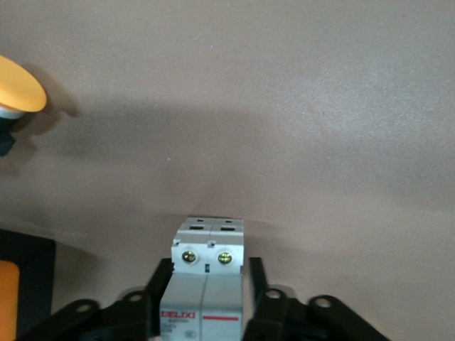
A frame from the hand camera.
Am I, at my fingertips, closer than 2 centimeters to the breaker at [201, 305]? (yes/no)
No
